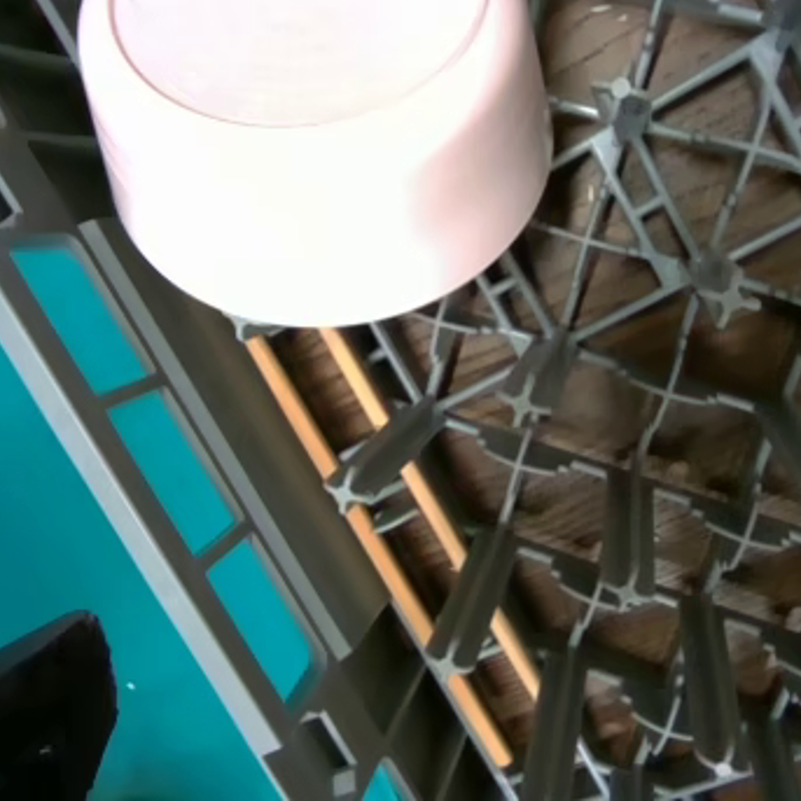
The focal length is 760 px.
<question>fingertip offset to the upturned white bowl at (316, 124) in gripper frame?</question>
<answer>0.030 m to the left / 0.055 m up / 0.081 m forward.</answer>
